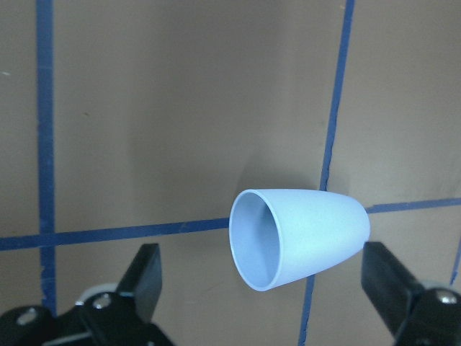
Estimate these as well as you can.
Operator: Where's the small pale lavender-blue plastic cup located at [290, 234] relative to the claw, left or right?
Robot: Right
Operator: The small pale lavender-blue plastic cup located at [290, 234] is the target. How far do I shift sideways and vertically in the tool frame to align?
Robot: Right: 1.0 in and down: 0.8 in
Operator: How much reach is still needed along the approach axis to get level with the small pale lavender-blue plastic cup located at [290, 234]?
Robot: 2.9 in
